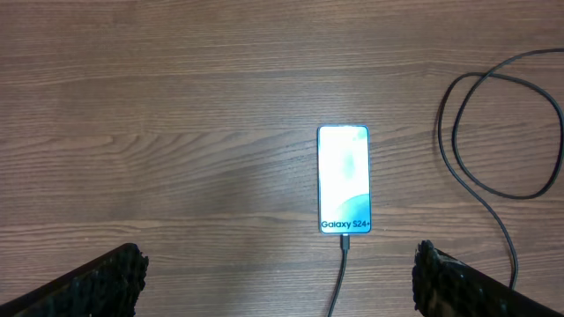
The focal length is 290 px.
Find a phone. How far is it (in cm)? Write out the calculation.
Location: (344, 140)
Opposite edges: (343, 125), (345, 232)
Size in pixels = sqrt((345 - 343)^2 + (232 - 125)^2) = 107 px
True size: about 15.5 cm
Depth = focal length * true size / size in pixels = 290 * 15.5 / 107 = 42.0 cm
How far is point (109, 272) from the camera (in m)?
0.078
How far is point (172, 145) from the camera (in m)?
0.418
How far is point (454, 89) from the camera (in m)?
0.446
